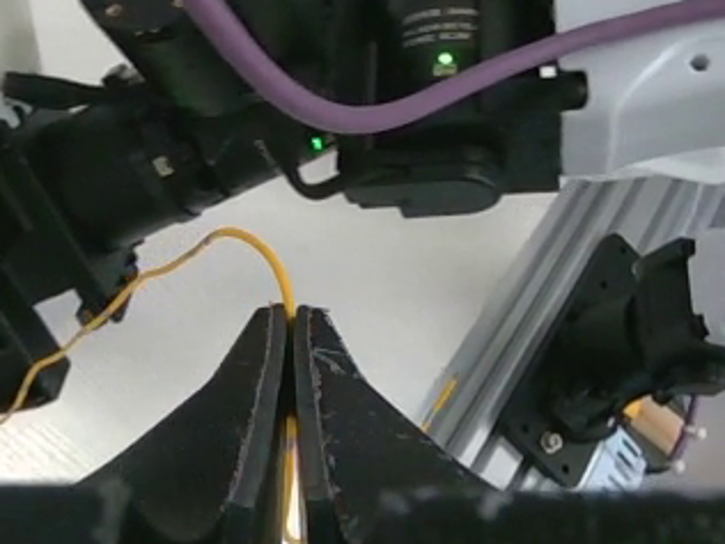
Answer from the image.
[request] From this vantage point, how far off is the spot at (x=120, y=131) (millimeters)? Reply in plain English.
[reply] About 314 mm from the camera.
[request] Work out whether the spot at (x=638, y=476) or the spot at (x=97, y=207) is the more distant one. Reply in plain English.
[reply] Farther: the spot at (x=638, y=476)
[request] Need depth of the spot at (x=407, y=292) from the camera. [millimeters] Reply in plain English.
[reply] Approximately 606 mm.
